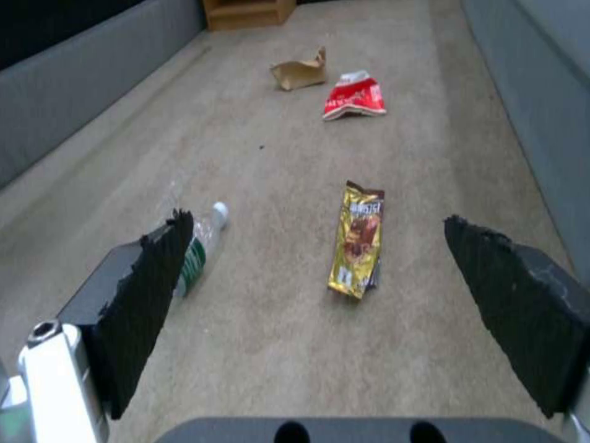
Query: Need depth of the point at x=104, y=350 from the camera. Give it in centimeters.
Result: around 6.5 cm
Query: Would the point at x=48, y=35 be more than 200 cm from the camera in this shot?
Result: no
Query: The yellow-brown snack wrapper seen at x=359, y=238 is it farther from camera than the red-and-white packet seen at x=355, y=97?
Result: no
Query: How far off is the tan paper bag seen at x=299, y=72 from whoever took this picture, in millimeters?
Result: around 935 mm
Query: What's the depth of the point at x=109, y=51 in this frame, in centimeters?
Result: around 106.4 cm
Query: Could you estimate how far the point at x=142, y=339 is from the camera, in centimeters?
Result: around 7.9 cm
